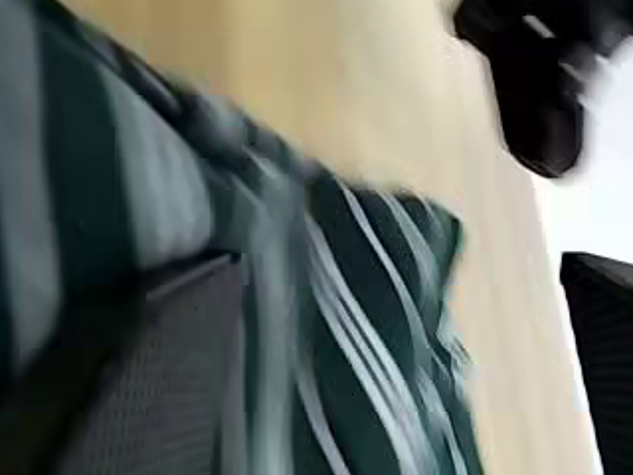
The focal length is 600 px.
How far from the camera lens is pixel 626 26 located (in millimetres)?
148

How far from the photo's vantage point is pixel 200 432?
86 millimetres

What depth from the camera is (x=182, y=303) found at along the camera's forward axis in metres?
0.078

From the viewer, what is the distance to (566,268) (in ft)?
0.314

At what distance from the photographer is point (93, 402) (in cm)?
6.1
